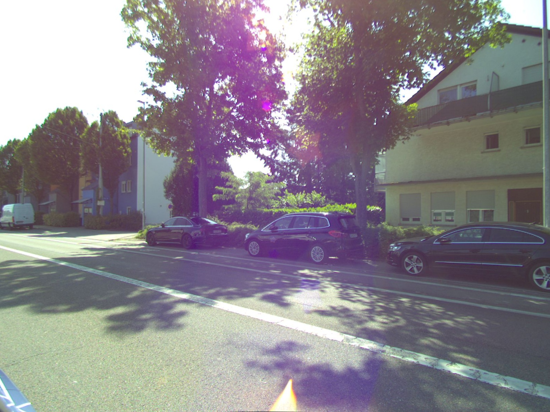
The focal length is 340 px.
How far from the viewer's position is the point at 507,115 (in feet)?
51.2

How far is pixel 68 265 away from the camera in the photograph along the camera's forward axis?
9427mm

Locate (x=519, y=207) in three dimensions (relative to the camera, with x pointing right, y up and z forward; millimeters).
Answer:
(11096, -85, 15831)

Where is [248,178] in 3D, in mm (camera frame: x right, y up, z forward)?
(-1865, 1861, 23443)

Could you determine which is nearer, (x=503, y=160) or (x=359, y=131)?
(x=359, y=131)

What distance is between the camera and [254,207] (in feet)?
76.4

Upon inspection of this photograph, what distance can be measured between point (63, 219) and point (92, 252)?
27982 mm

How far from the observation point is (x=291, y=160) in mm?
36588

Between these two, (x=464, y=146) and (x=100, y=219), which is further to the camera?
(x=100, y=219)

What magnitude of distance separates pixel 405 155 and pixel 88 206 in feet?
104

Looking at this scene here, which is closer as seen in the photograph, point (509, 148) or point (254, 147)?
point (509, 148)

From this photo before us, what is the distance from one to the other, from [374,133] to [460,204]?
877 centimetres

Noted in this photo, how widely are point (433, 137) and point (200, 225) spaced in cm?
1322

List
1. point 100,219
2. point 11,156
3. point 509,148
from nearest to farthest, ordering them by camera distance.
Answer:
point 509,148, point 100,219, point 11,156

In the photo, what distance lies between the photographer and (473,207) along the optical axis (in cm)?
1732

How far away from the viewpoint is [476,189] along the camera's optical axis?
1718cm

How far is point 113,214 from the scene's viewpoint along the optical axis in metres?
36.7

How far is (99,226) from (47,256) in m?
21.4

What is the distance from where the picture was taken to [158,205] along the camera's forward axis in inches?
1423

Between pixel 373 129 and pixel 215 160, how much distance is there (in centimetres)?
1124

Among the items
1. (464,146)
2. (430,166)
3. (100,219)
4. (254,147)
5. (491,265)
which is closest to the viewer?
(491,265)

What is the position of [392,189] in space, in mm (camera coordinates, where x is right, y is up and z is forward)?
(6964, 990, 20602)

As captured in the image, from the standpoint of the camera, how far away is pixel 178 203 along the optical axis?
1034 inches
